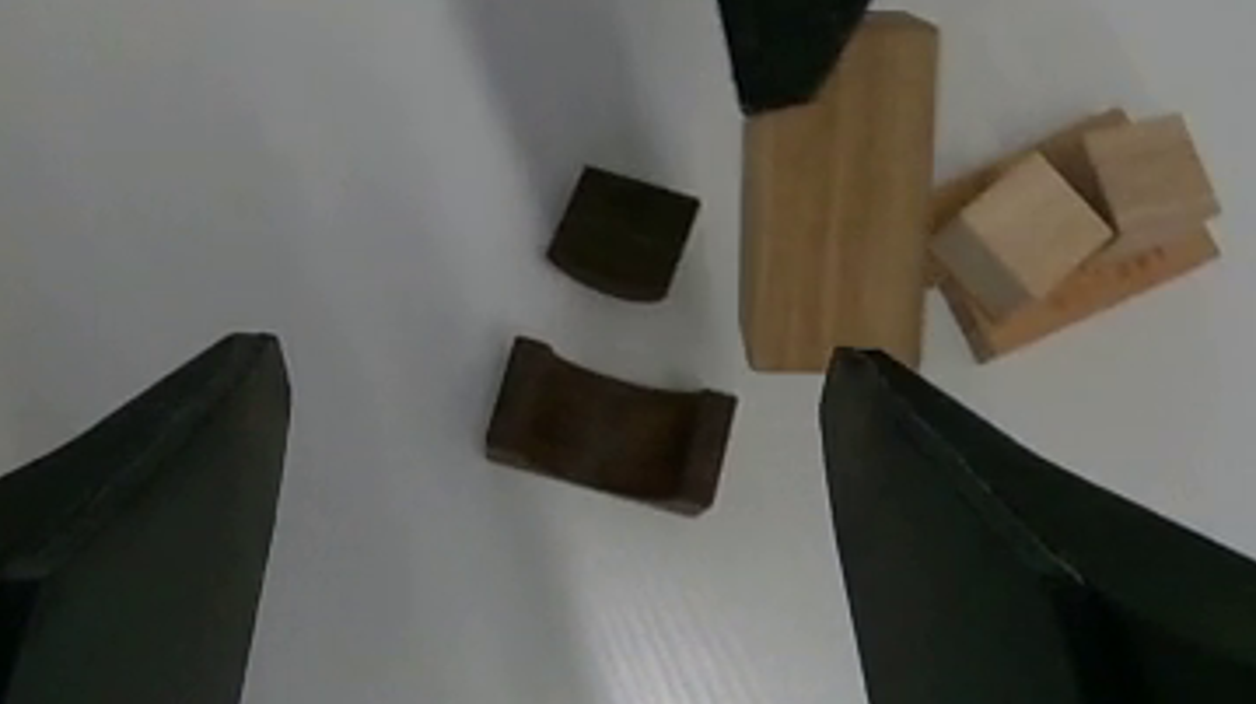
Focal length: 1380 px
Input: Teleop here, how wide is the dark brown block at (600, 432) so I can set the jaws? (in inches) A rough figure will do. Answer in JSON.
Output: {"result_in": 1}
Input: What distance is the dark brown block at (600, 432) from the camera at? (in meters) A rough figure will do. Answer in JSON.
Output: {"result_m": 0.36}
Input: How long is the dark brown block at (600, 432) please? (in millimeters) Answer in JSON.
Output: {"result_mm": 59}
